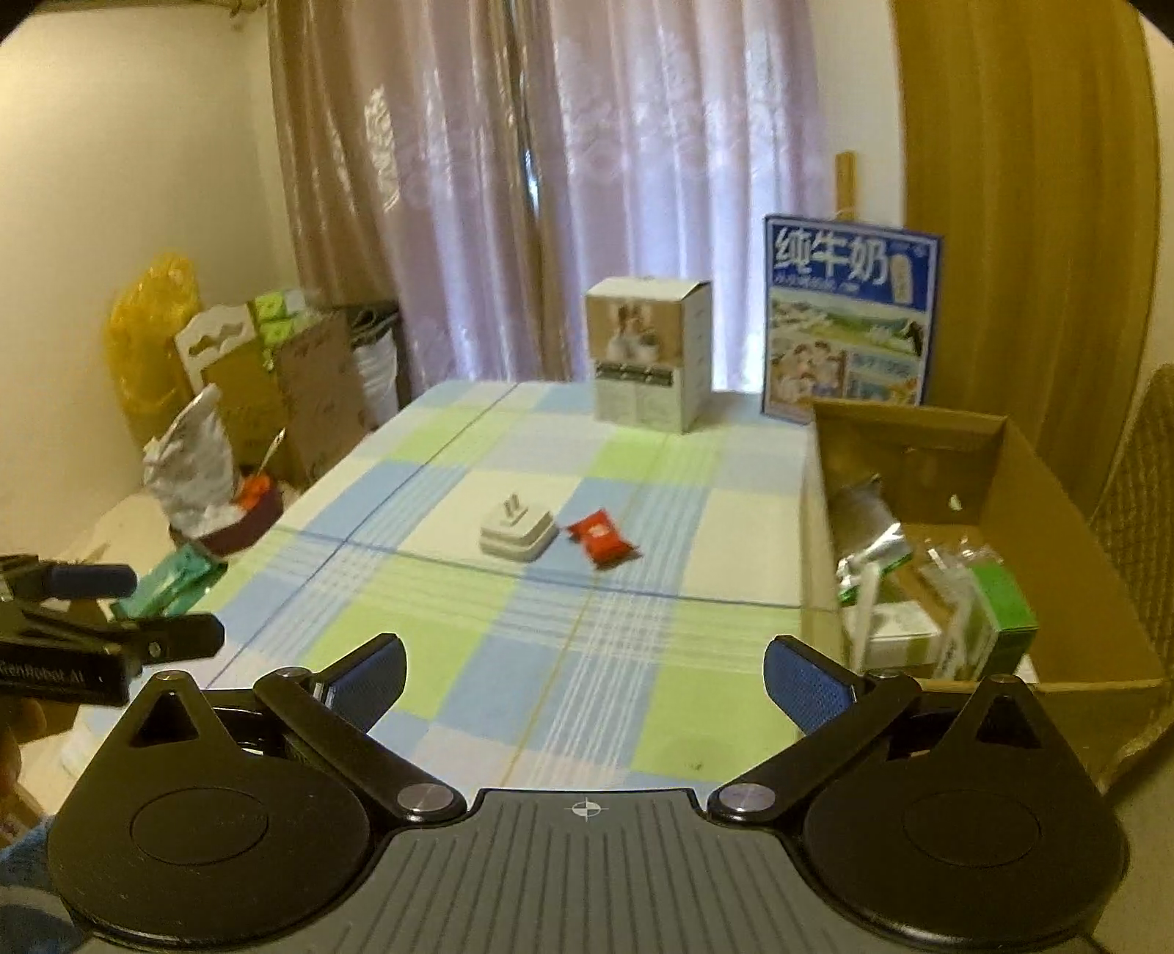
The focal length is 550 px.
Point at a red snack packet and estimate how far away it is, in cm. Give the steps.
Position in the image: (602, 539)
Endpoints: (582, 519), (620, 564)
Apparent span = sqrt((620 - 582)^2 + (564 - 519)^2) = 59 px
Real span: about 5.8 cm
Depth = focal length * real span / apparent span = 550 * 5.8 / 59 = 54.1 cm
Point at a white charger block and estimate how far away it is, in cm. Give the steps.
Position in the image: (516, 536)
Endpoints: (494, 556), (541, 508)
Apparent span = sqrt((541 - 494)^2 + (556 - 508)^2) = 67 px
Real span: about 6.5 cm
Depth = focal length * real span / apparent span = 550 * 6.5 / 67 = 53.4 cm
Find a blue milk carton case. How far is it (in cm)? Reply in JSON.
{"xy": [847, 319], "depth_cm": 58.5}
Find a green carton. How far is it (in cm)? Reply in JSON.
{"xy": [1001, 608], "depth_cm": 24.4}
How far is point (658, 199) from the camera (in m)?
1.379
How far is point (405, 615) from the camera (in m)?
0.464
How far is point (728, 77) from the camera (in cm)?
111.1
